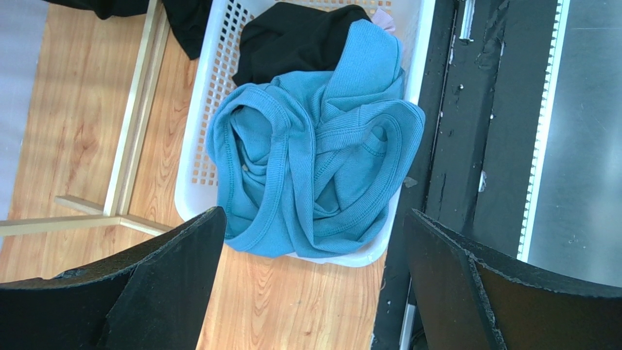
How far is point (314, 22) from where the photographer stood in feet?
1.067

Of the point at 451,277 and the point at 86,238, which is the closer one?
the point at 451,277

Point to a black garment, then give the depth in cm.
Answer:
(292,37), 34.1 cm

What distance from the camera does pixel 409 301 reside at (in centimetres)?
42.3

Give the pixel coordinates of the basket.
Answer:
(200, 124)

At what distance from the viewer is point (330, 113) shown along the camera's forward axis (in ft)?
1.021

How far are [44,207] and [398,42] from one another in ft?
2.199

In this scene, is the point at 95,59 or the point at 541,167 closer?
the point at 541,167

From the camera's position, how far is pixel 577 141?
378 mm

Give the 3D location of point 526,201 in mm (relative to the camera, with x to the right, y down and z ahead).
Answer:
(261, 28, 386)

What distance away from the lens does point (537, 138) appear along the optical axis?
38.8cm

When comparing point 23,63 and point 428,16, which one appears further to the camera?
point 23,63

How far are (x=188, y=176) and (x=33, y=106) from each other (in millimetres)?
455

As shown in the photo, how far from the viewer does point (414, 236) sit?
131 millimetres

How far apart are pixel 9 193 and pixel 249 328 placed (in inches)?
21.23

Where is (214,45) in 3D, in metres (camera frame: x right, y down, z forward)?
(-0.128, -0.166, 0.395)

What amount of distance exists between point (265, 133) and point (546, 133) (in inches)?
13.51

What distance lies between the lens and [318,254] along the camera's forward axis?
1.074 ft

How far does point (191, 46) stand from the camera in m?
0.508
